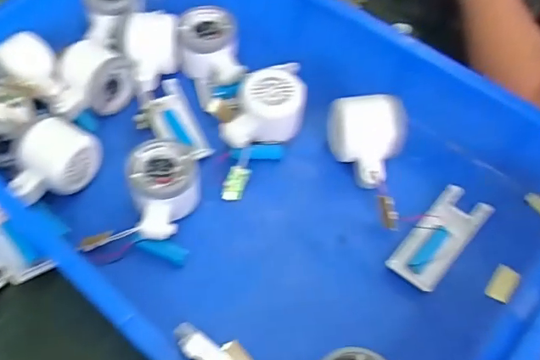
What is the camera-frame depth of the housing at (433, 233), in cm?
41.6
